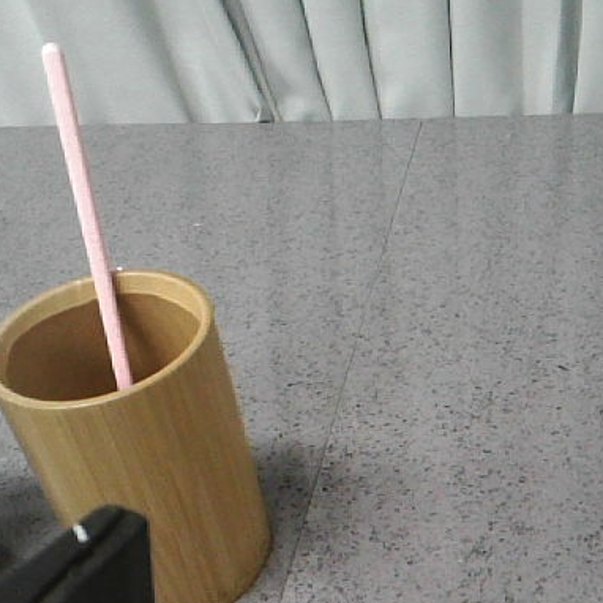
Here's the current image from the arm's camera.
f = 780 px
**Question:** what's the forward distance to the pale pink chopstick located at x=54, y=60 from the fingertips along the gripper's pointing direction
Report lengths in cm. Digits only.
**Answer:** 20.9

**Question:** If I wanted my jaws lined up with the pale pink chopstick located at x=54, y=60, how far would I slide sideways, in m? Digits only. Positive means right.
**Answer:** -0.124

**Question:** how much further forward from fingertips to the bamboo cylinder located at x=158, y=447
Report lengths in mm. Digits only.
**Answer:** 145

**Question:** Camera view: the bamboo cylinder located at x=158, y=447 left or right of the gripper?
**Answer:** left

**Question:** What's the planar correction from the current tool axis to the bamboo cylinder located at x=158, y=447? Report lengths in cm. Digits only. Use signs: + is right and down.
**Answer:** (-8.1, 6.0)

